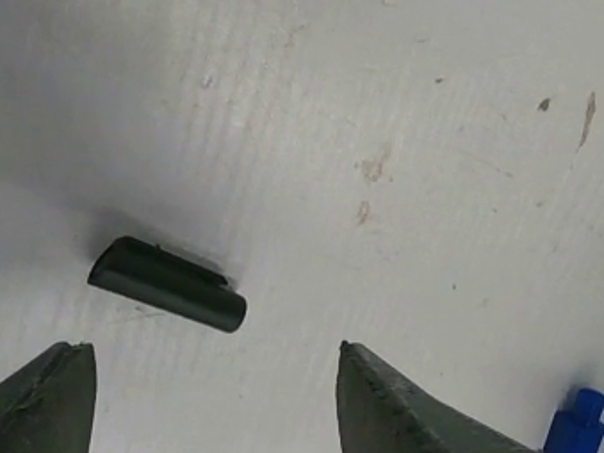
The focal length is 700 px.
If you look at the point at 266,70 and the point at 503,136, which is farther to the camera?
the point at 503,136

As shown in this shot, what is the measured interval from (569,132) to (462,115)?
1.45 inches

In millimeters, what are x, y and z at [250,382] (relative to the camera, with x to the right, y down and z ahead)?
(-15, 46, 203)

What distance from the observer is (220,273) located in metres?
0.188

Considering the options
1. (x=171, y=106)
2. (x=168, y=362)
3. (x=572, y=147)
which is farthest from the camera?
(x=572, y=147)

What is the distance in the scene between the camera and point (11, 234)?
0.164 meters

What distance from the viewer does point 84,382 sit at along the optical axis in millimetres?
135

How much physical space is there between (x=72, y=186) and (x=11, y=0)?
4.4cm

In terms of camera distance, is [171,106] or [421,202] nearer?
[171,106]

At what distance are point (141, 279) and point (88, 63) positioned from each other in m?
0.053

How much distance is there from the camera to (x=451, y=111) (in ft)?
0.650

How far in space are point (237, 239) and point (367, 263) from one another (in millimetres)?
40

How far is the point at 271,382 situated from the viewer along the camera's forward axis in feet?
0.673

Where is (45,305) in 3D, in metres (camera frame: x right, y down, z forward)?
(-0.066, 0.020, 0.172)

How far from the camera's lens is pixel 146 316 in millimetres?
184

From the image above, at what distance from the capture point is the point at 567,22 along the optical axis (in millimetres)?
202

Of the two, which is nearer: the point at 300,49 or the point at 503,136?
the point at 300,49

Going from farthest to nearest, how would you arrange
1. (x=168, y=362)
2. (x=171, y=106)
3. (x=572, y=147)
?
(x=572, y=147) > (x=168, y=362) > (x=171, y=106)

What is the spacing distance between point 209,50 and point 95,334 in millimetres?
78

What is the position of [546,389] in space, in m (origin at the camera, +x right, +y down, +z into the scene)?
(0.083, 0.056, 0.247)

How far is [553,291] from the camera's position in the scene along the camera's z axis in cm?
23.3

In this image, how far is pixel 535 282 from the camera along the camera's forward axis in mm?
229

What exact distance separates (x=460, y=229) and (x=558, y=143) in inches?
1.47
